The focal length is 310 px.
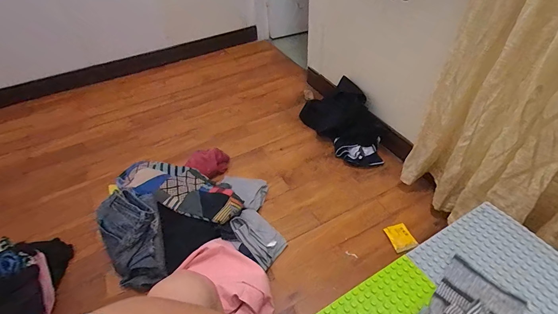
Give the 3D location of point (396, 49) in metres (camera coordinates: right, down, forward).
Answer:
(0.438, -0.404, 1.144)

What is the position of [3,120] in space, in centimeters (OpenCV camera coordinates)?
(-129.5, -17.3, 143.6)

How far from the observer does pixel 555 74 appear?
60.3 cm

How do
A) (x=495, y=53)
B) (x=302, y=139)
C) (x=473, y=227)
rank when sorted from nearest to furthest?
(x=473, y=227), (x=495, y=53), (x=302, y=139)

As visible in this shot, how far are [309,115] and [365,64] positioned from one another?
1.016ft

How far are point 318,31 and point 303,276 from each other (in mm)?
1027

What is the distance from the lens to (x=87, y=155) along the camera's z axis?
130.1cm

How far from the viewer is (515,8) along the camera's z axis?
2.181 ft

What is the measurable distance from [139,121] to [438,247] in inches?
51.33

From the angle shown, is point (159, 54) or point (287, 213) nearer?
point (287, 213)

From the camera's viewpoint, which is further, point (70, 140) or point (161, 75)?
point (161, 75)

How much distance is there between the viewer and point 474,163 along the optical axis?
0.85 meters

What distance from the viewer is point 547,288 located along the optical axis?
55.0 cm

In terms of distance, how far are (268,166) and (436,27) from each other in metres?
0.77

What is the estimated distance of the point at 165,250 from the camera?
2.942ft

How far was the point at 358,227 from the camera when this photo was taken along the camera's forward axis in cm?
100.6

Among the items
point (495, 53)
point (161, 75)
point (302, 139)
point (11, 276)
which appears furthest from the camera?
point (161, 75)

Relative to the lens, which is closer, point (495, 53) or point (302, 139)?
point (495, 53)

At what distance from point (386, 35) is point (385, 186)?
0.57 m

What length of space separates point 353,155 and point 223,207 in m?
0.55

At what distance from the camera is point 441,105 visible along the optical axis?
33.86 inches

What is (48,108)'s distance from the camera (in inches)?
59.78

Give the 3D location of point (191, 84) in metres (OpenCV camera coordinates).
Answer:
(-0.472, -0.389, 1.648)
